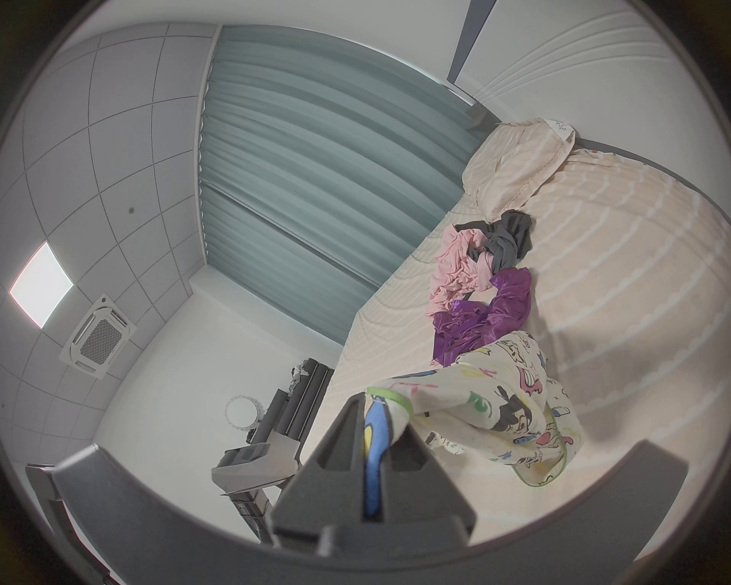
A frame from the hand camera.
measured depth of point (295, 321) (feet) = 10.1
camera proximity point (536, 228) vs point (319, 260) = point (536, 228)
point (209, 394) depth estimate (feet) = 7.3
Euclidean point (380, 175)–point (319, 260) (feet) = 3.6
